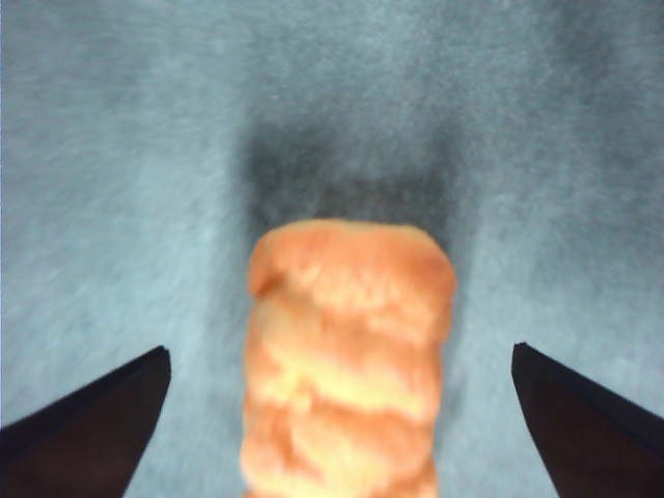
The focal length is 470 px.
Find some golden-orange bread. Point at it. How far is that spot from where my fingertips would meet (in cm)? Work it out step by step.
Where the fingertips would meet: pixel (344, 359), depth: about 12.3 cm
Golden-orange bread: pixel (351, 319), depth: about 12.0 cm
Ahead = object depth - fingertip depth = 12.0 - 12.3 = -0.3 cm
Right of the fingertips: about 0.2 cm
Down from the fingertips: about -1.1 cm
Straight-line distance = sqrt(ahead^2 + right^2 + down^2) = sqrt((-0.3)^2 + 0.2^2 + (-1.1)^2) = 1.2 cm
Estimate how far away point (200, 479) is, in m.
0.179
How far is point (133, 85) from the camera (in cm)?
15.5
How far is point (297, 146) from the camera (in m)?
0.152
